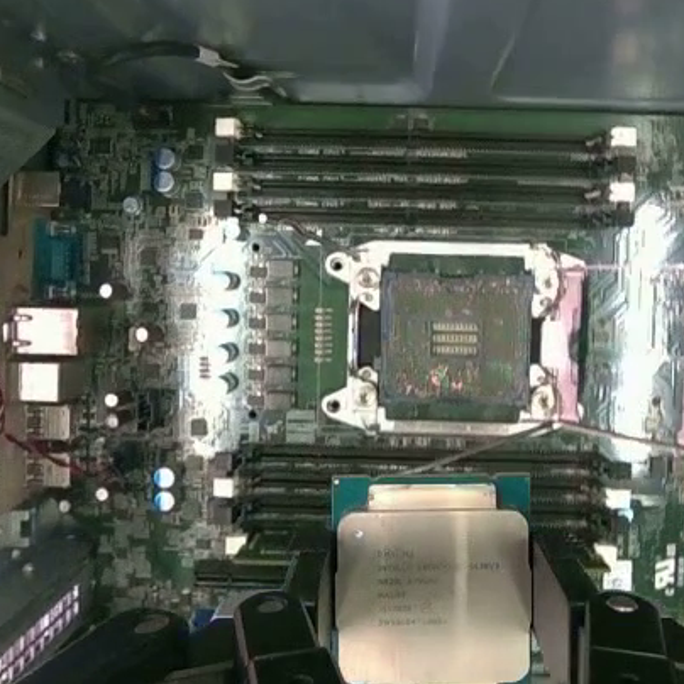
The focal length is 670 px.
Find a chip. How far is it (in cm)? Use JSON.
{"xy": [456, 330], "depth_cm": 26.4}
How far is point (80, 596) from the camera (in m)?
0.26
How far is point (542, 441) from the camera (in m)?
0.27
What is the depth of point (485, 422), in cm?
26.5
